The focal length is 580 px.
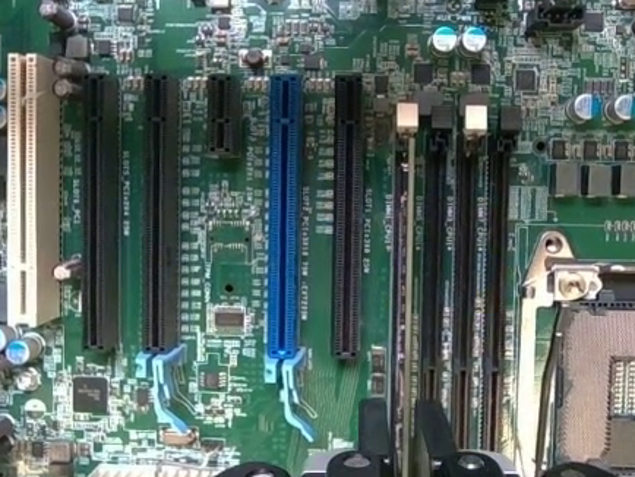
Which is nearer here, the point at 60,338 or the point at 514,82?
the point at 514,82

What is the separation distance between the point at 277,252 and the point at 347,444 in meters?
0.070

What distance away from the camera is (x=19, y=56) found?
7.10 inches

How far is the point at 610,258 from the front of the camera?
0.184 metres

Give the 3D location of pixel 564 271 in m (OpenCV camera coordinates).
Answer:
(0.080, 0.011, 0.183)

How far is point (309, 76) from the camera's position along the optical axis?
0.189 m

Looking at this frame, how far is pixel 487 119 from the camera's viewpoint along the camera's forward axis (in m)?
0.181

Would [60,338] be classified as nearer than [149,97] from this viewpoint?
No

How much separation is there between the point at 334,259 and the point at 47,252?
3.66 inches

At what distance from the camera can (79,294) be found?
0.201 m

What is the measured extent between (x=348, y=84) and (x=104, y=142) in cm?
8.2

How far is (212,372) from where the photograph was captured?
7.87 inches

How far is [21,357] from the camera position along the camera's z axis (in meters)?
0.198

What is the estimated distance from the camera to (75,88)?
0.187 m

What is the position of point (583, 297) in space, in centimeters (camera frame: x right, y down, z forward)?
(8.7, 2.0, 18.5)

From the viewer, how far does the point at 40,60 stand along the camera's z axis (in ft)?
0.599

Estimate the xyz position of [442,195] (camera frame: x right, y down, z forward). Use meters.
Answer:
(0.041, -0.014, 0.186)

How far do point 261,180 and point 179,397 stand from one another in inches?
3.11

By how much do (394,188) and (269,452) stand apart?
0.099 metres

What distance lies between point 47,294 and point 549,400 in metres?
0.168
